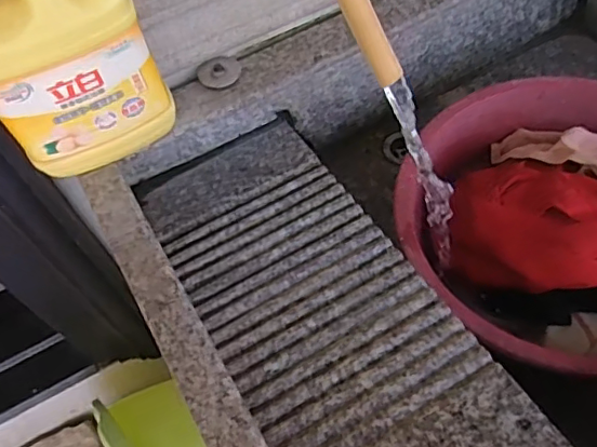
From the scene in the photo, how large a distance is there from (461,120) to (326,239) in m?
0.242

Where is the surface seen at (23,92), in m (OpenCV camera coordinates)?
(-0.226, -0.108, 0.516)

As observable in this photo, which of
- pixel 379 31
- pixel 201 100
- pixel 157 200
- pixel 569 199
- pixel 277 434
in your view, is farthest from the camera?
pixel 157 200

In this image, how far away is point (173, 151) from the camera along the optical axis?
2.418ft

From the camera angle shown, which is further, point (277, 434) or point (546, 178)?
point (546, 178)

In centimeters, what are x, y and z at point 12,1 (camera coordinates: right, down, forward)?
(-21.6, -16.8, 47.5)

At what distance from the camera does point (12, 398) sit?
1082 mm

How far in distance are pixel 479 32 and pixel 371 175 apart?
0.862 ft

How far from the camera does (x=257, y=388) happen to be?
55.4 centimetres

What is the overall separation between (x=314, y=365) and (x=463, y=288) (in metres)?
0.191

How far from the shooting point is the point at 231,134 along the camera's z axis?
30.04 inches

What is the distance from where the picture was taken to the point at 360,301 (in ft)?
1.949

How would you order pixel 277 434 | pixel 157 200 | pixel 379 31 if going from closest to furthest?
pixel 379 31 < pixel 277 434 < pixel 157 200

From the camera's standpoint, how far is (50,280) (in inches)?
32.22

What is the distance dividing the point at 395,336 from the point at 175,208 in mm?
306

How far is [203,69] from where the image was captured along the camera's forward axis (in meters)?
0.676

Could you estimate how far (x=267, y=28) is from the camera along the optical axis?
689 mm

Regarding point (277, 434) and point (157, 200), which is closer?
point (277, 434)

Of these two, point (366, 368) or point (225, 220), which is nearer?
point (366, 368)

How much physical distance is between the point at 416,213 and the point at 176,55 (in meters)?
0.307

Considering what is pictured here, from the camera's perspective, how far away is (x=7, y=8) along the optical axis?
1.559ft

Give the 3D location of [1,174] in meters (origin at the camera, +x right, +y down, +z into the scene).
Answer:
(-0.305, -0.051, 0.648)

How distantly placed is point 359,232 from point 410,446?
234 millimetres
